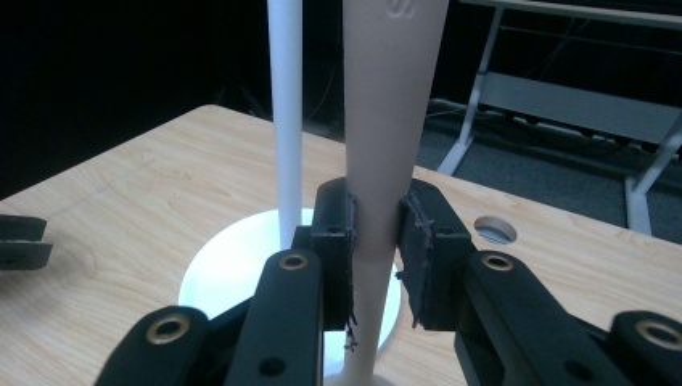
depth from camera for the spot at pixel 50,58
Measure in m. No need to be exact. Roughly 1.22 m
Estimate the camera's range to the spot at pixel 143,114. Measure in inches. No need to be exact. Roughly 63 in
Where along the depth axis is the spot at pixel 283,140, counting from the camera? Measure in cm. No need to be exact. Roughly 25 cm
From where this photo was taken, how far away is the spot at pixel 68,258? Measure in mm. Roughly 364 mm
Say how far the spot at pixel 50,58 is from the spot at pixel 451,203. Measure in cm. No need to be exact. Roughly 147 cm
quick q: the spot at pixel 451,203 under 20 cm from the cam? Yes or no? No
